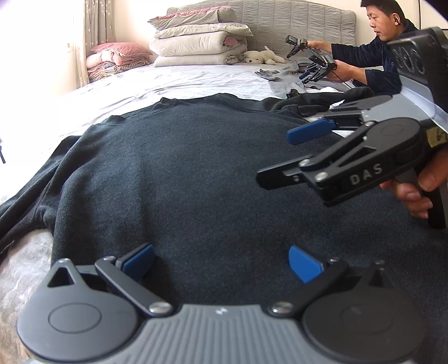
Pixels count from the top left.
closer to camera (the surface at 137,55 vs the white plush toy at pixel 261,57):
white plush toy at pixel 261,57
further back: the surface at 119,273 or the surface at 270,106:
surface at 270,106
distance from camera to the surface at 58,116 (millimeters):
520
